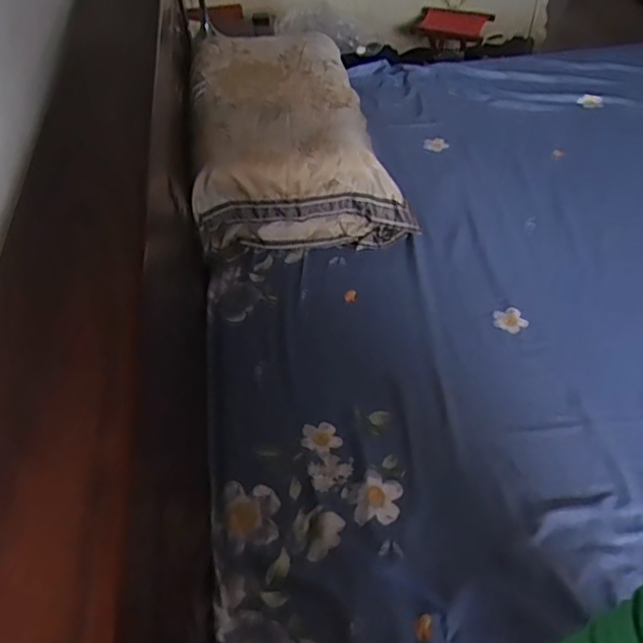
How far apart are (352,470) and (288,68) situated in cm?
93.8

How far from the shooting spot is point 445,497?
0.875 m

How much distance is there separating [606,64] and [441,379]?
1222 mm

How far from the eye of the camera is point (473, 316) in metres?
1.105

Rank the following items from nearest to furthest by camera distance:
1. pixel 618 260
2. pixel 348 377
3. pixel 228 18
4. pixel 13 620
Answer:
pixel 13 620 < pixel 348 377 < pixel 618 260 < pixel 228 18

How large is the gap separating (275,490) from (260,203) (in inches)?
21.79

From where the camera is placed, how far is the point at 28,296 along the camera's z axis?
0.520 meters

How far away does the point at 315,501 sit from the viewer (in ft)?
2.847

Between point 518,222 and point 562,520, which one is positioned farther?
point 518,222

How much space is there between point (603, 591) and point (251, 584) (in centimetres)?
44.9

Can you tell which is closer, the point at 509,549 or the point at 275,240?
the point at 509,549

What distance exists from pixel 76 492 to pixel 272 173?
2.793ft

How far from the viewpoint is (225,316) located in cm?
112.0

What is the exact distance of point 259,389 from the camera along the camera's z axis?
3.312 ft

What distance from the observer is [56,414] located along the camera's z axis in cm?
44.3

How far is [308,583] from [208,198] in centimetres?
69.5

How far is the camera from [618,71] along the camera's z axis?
1.674m

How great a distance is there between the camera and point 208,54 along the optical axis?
55.69 inches

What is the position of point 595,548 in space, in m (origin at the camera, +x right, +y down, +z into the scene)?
(0.366, 0.303, 0.813)

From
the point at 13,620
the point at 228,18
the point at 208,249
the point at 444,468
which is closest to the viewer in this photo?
the point at 13,620

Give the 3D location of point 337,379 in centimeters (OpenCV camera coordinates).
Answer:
(2.7, 9.6, 100.5)

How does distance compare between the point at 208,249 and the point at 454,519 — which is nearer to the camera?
the point at 454,519

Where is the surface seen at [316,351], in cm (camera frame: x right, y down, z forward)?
(-0.9, 5.2, 105.0)
